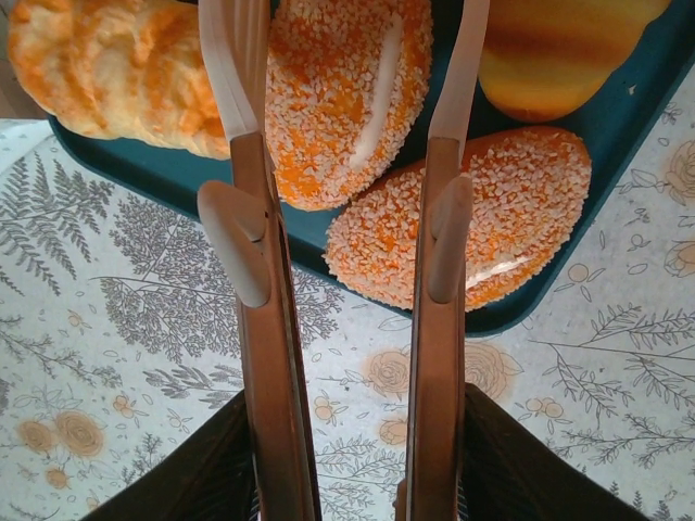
<question>In the unaltered camera image, is the ridged roll at (x=109, y=65) to the right or left of the gripper?
A: left B: right</question>
<answer>A: left</answer>
<question>Which way should a wrist camera swing, left or right, to re-center its view from the smooth bun at (x=565, y=54) to the ridged roll at (x=109, y=65)?
A: right B: left</question>
<answer>B: left</answer>
<question>Suppose a caption reads 'the smooth bun at (x=565, y=54) appears on the right side of the seeded oval loaf at (x=336, y=110)'. Is the caption correct?
A: no B: yes</question>
<answer>B: yes</answer>
